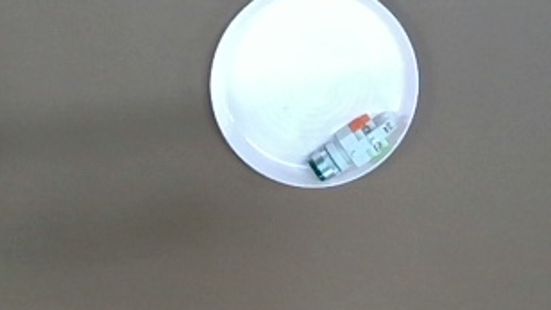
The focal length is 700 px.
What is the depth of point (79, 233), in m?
0.655
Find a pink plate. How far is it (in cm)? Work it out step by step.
Position in the image: (292, 65)
Edges: (210, 84), (417, 84)
Apparent size = 417 - 210 = 207 px
Real size ≈ 18.5 cm
Depth = focal length * real size / apparent size = 700 * 18.5 / 207 = 62.6 cm
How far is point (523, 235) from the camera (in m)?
0.652
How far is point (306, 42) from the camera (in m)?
0.623
